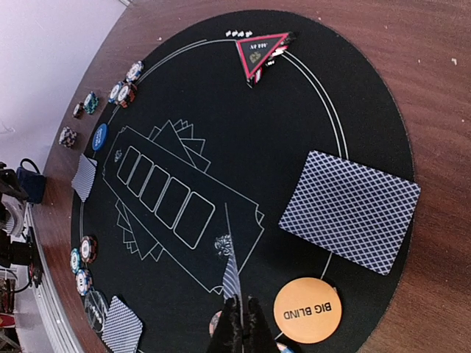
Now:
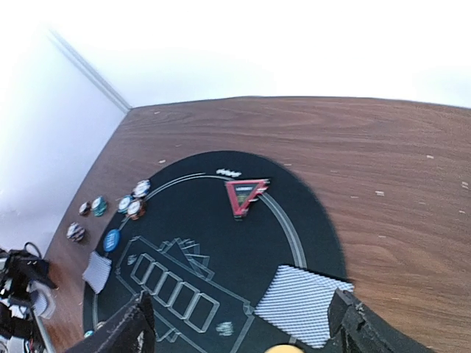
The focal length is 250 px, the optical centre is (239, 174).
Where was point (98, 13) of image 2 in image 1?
out of view
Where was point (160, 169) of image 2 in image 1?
[157, 46]
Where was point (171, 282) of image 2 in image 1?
[158, 177]
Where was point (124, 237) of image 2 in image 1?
[111, 130]
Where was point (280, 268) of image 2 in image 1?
[309, 156]
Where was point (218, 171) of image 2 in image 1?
[225, 34]
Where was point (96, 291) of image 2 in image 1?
[83, 199]
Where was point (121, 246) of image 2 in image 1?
[109, 142]
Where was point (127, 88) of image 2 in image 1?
out of view
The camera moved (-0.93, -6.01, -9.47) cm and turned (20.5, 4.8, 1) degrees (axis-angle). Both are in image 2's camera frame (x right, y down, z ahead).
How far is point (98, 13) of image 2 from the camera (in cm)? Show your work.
Match in image 1: out of view, so can't triangulate
Depth ≈ 42.4 cm
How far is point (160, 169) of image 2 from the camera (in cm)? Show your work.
Match in image 1: (157, 46)
Lens distortion: too large to triangulate
Depth ≈ 49.5 cm
